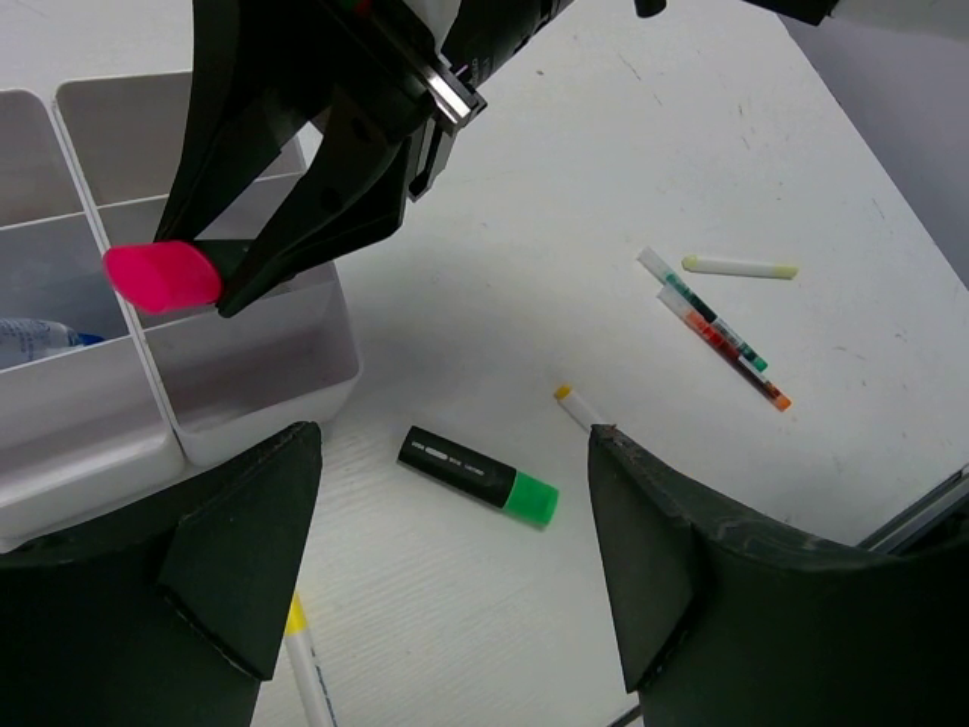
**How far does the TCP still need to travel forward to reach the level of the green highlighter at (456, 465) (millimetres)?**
About 106 millimetres

